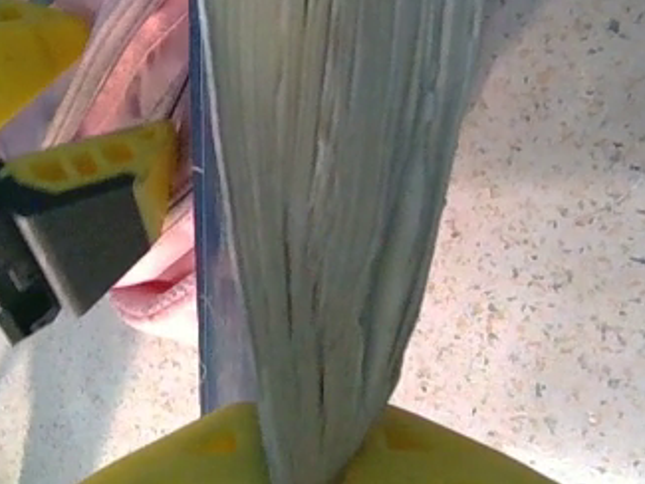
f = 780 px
- camera to the point at (566,328) distance pls
- Approx. 24.6 centimeters
- depth of the point at (578,177)
- Approx. 23.7 centimeters
- For this image, is the camera closer to the point at (354,34) or not, when compared with the point at (12,227)? Write 1 for yes and 0 for no.
- 1
- What's nearer the camera in this picture, the point at (296,274) or the point at (493,114)?
- The point at (296,274)
- How far from the camera would you say the point at (290,274) is?
- Approx. 7.2 centimeters
